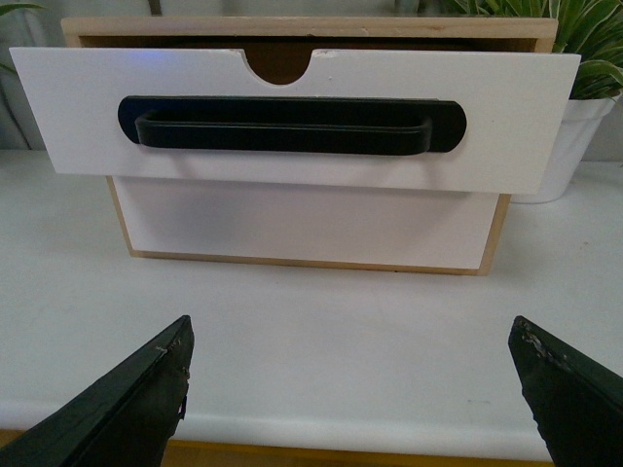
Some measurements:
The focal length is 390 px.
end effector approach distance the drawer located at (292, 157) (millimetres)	166
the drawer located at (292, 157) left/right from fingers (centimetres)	left: 2.1
